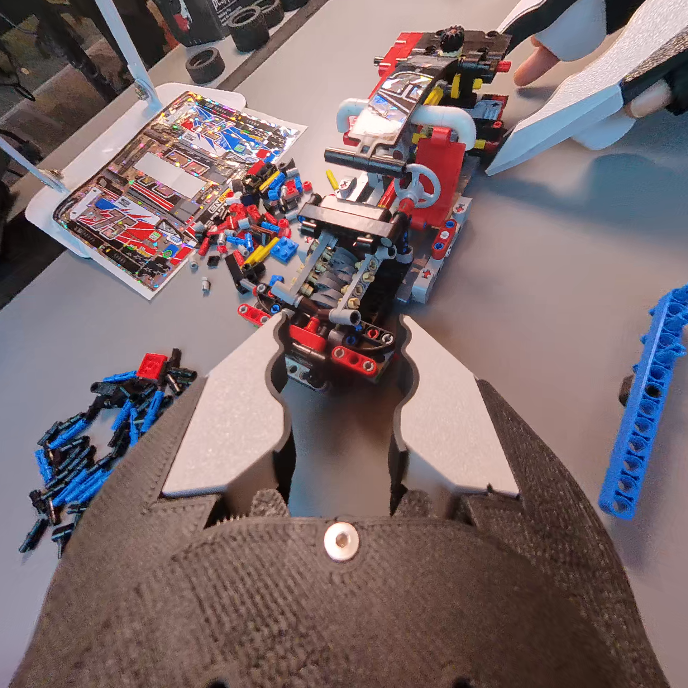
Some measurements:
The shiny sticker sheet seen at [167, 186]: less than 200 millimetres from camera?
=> No
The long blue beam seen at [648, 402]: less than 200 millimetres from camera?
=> Yes
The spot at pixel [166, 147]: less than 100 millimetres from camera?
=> No
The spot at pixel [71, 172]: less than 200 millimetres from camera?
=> No
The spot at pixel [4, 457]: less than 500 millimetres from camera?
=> Yes
